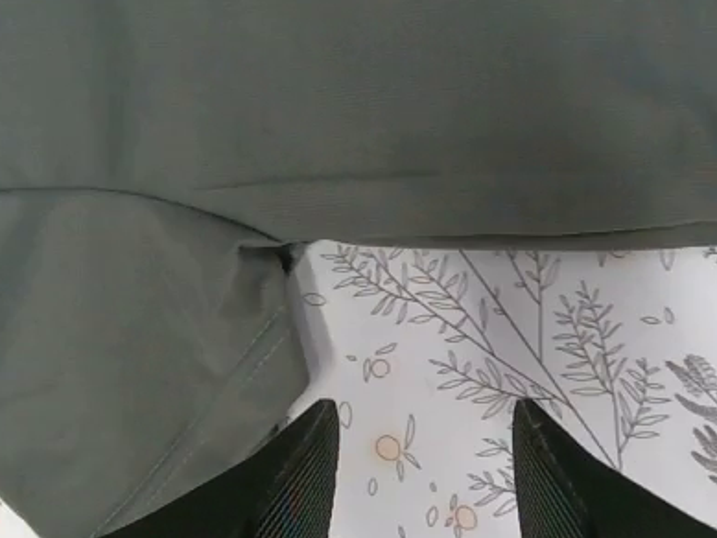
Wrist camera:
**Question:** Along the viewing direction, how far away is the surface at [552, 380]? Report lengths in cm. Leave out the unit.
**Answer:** 21.7

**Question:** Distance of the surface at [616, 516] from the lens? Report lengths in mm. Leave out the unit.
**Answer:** 81

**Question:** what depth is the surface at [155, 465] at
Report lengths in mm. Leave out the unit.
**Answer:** 252

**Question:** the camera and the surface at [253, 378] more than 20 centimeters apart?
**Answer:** Yes

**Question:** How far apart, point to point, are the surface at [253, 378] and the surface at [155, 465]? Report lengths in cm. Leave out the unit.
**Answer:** 4.9

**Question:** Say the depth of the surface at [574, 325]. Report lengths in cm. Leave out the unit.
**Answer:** 21.4

